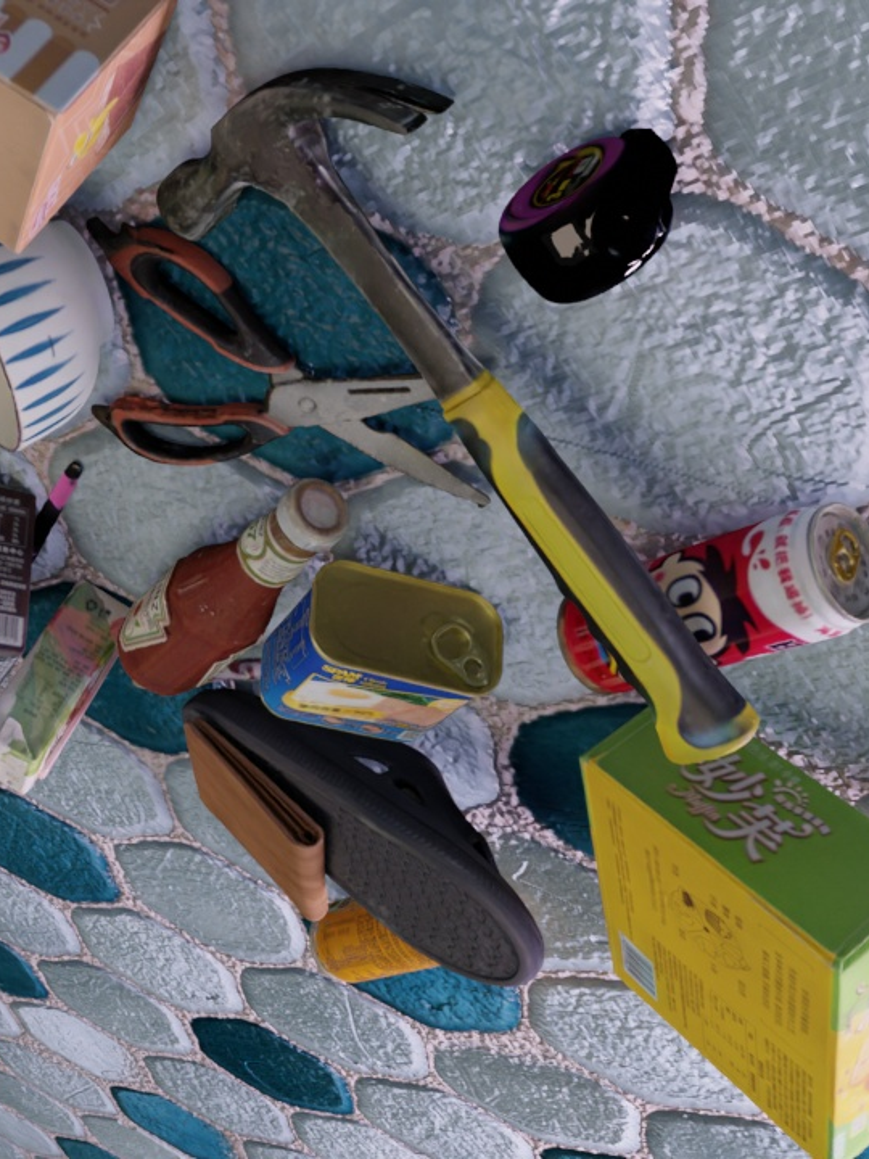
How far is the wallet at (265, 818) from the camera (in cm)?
88.7
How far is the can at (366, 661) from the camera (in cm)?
74.6
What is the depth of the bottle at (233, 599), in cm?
77.6
